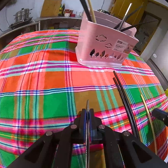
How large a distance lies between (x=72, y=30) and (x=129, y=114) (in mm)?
498

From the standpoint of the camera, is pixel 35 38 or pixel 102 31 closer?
pixel 102 31

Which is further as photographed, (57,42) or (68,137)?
(57,42)

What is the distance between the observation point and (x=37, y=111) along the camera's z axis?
4.34 inches

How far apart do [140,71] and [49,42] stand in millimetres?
354

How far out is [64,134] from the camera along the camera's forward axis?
6.5cm

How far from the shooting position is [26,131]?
0.084 m

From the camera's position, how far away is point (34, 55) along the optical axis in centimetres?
18.3

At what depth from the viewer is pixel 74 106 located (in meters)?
0.130

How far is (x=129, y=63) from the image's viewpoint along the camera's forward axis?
0.271m

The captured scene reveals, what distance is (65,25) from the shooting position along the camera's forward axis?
113.1 centimetres

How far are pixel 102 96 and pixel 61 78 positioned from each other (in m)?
0.090

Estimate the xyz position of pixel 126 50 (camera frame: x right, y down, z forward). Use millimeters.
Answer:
(114, -96, 182)

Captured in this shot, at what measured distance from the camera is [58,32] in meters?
0.346

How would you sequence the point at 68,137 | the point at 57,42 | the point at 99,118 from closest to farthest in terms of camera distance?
the point at 68,137 → the point at 99,118 → the point at 57,42

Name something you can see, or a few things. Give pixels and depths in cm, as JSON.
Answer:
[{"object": "thin metal chopstick", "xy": [87, 104], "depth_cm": 12.8}, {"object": "pink basket", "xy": [105, 42], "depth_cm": 15.8}, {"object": "plaid tablecloth", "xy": [37, 84], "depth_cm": 13.7}]

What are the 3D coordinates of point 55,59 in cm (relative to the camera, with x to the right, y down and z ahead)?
(-7.2, -6.1, 18.5)

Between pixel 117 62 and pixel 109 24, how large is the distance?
118 mm
